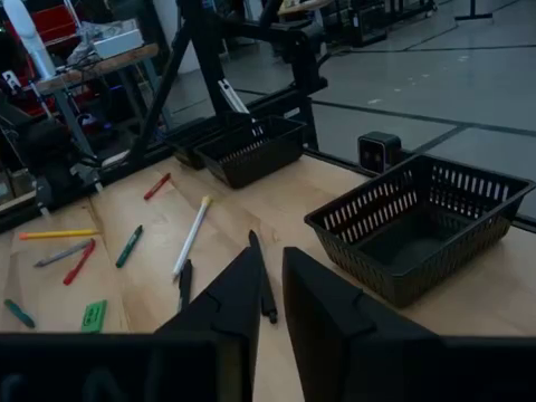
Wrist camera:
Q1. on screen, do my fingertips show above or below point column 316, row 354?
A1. The fingertips appear above point column 316, row 354 in the picture.

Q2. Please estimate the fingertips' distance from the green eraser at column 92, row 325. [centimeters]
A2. Distance is 31.9 centimeters.

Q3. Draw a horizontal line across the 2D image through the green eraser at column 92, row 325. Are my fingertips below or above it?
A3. In the 2D image, the fingertips are above the green eraser at column 92, row 325.

